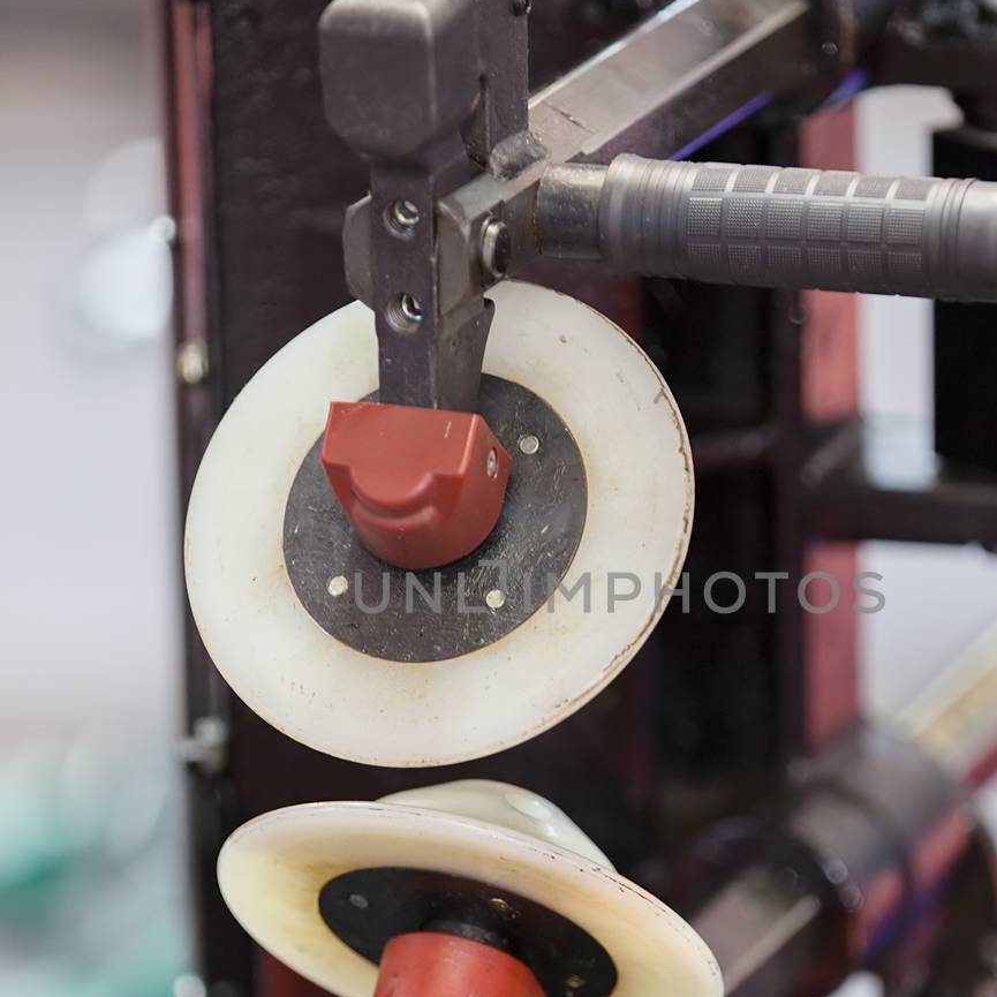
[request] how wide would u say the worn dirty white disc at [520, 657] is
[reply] 5.0 inches
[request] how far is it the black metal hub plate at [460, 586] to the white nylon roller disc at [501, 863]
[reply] 2.7 inches
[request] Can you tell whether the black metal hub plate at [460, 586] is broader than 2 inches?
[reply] Yes
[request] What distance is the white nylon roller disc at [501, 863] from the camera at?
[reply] 35.5 inches
